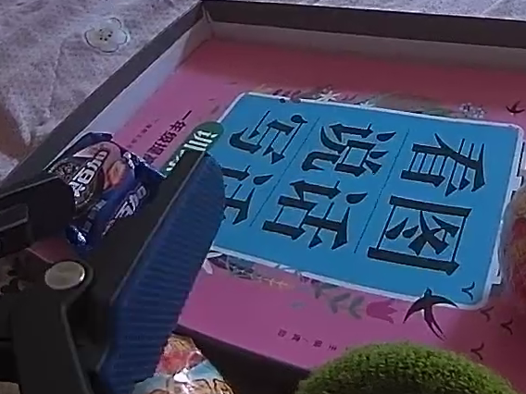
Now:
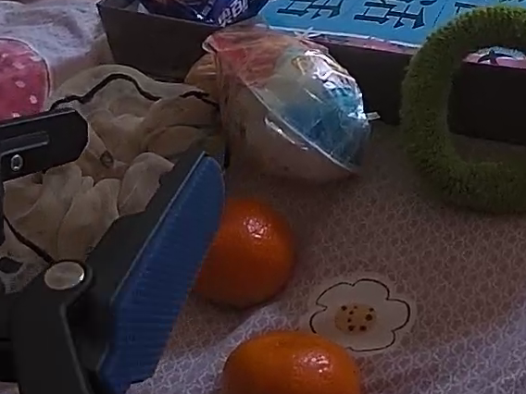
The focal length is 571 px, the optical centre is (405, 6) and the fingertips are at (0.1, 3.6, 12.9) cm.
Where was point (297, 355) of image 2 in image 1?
out of view
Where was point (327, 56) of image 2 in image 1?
[199, 371]
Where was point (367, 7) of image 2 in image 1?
[280, 208]
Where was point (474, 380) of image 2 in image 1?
out of view
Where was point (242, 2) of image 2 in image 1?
[131, 206]
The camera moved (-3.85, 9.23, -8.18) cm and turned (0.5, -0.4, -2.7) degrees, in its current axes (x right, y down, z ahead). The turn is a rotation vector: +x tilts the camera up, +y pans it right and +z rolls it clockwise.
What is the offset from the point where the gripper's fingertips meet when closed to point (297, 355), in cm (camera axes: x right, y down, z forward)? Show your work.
In image 1: out of view, so can't triangulate
Depth by eye ~ 13.1 cm
Right of the camera ~ -2.9 cm
Down from the camera ~ 9.4 cm
Offset = (right, down, depth) - fingertips = (-2.9, 9.4, 13.1) - (0.1, 3.6, 12.9) = (-3.0, 5.8, 0.2) cm
Between the fingers? no
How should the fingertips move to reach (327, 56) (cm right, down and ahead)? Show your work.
In image 1: (199, 371)
Lens distortion: too large to triangulate
Depth by eye ~ 22.0 cm
Right of the camera = (x - centre x) * depth / focal length = (327 - 405) * 22.0 / 571 = -3.0 cm
Down from the camera = (y - centre y) * depth / focal length = (56 - 6) * 22.0 / 571 = 1.9 cm
Offset = (right, down, depth) - fingertips = (-3.0, 1.9, 22.0) - (0.1, 3.6, 12.9) = (-3.1, -1.7, 9.1) cm
Between the fingers? no
